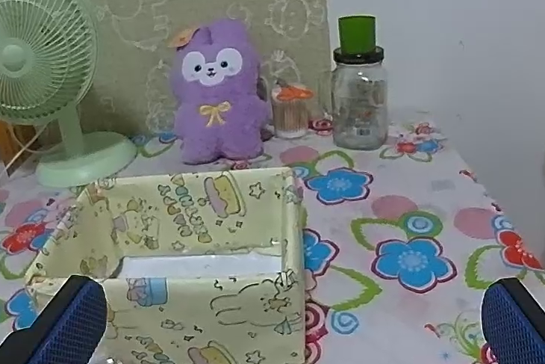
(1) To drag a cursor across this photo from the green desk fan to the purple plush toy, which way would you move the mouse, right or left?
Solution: Right.
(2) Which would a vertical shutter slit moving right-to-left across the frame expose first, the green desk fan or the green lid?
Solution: The green lid.
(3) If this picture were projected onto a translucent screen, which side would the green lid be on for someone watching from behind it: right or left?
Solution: Left.
